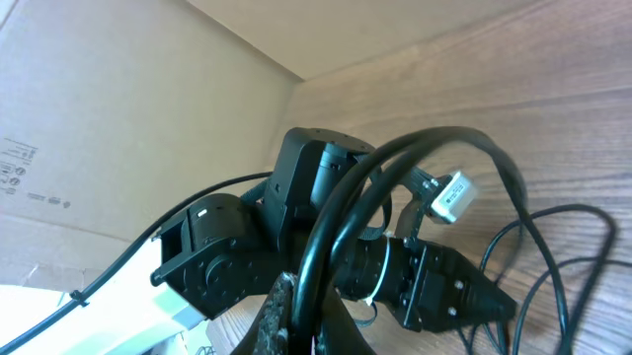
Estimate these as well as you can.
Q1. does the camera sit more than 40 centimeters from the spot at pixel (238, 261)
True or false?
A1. False

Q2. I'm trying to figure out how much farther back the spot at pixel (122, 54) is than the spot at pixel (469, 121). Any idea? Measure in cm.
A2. 30.2

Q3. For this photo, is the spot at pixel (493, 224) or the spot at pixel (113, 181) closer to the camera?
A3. spot at pixel (493, 224)

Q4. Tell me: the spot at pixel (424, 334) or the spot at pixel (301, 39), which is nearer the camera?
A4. spot at pixel (424, 334)

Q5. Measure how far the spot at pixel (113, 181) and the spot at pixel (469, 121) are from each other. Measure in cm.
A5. 80.7

